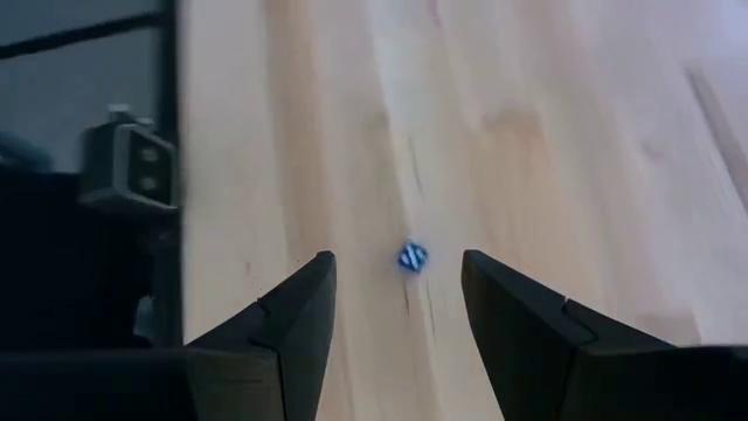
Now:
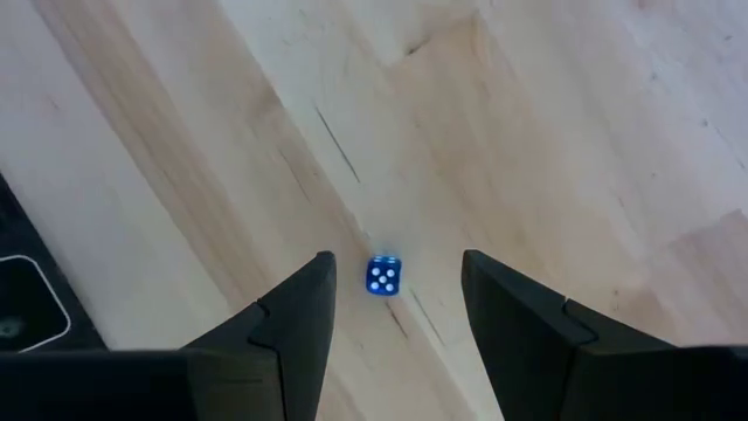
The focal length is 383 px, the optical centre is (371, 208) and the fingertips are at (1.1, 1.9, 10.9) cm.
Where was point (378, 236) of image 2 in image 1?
[419, 232]
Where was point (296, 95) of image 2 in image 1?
[400, 125]
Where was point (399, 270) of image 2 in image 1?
[427, 255]
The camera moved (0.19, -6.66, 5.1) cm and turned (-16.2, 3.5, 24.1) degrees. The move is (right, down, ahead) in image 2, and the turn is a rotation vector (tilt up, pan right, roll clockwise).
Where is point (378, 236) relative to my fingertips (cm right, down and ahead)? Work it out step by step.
Same point in image 1: (419, 232)
Lens distortion: small
Without the rotation = (419, 232) rotated by (16.2, -3.5, -24.1) degrees = (380, 108)
Disparity in y = 108 - 236 = -128 px
Pixels from centre = 108 - 208 = -100 px
Depth = (focal length * move down - pixels from centre * move ahead) / disparity = (383 * (-6.66) - (-100) * 5.1) / (-128) = (-2550.78 - (-510)) / (-128) = -2040.78 / (-128) = 15.9 cm
Right of the camera = (x - centre x) * depth / focal length = (378 - 371) * 15.9 / 383 = 0.3 cm
Down from the camera = (y - centre y) * depth / focal length = (236 - 208) * 15.9 / 383 = 1.2 cm
From the fingertips = (right, down, depth) - fingertips = (0.3, 1.2, 15.9) - (1.1, 1.9, 10.9) = (-0.8, -0.7, 5.0) cm
Is that point where the fingertips would close? no
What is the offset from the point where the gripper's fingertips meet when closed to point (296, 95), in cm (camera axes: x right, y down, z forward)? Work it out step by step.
Same point in image 1: (400, 125)
Lens distortion: small
Without the rotation = (400, 125) rotated by (16.2, -3.5, -24.1) degrees = (314, 4)
Disparity in y = 4 - 95 = -91 px
Pixels from centre = 4 - 208 = -204 px
Depth = (focal length * move down - pixels from centre * move ahead) / disparity = (383 * (-6.66) - (-204) * 5.1) / (-91) = (-2550.78 - (-1040.4)) / (-91) = -1510.38 / (-91) = 16.6 cm
Right of the camera = (x - centre x) * depth / focal length = (296 - 371) * 16.6 / 383 = -3.3 cm
Down from the camera = (y - centre y) * depth / focal length = (95 - 208) * 16.6 / 383 = -4.9 cm
From the fingertips = (right, down, depth) - fingertips = (-3.3, -4.9, 16.6) - (1.1, 1.9, 10.9) = (-4.4, -6.8, 5.7) cm
Is that point where the fingertips would close? no
